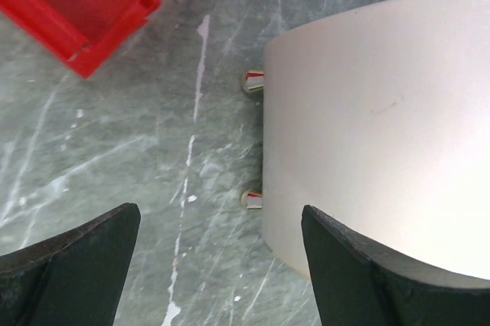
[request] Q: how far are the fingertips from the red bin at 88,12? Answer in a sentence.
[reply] The distance separating the red bin at 88,12 from the fingertips is 0.208 m.
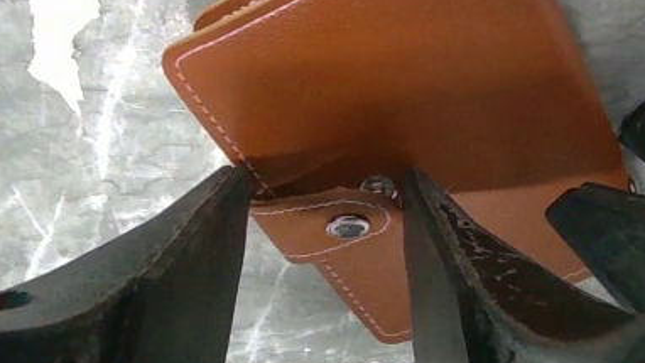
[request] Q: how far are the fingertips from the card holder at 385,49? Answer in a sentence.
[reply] The distance separating the card holder at 385,49 from the fingertips is 0.034 m.
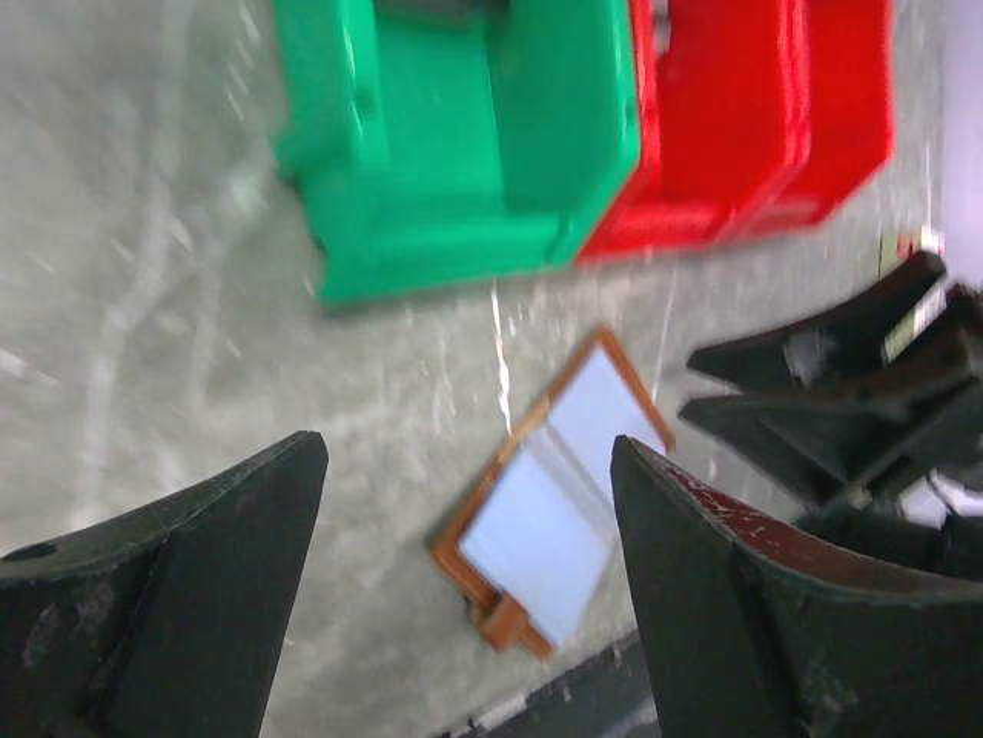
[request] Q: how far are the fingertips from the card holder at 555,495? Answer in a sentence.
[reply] The distance separating the card holder at 555,495 from the fingertips is 0.176 m.
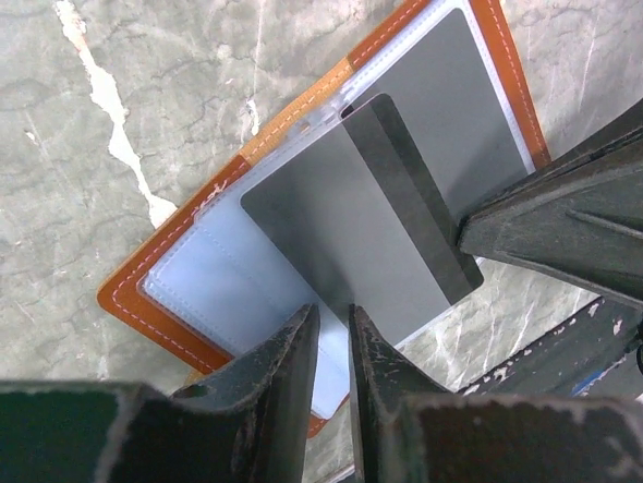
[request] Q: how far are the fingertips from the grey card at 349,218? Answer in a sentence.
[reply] The distance separating the grey card at 349,218 from the fingertips is 0.035 m.
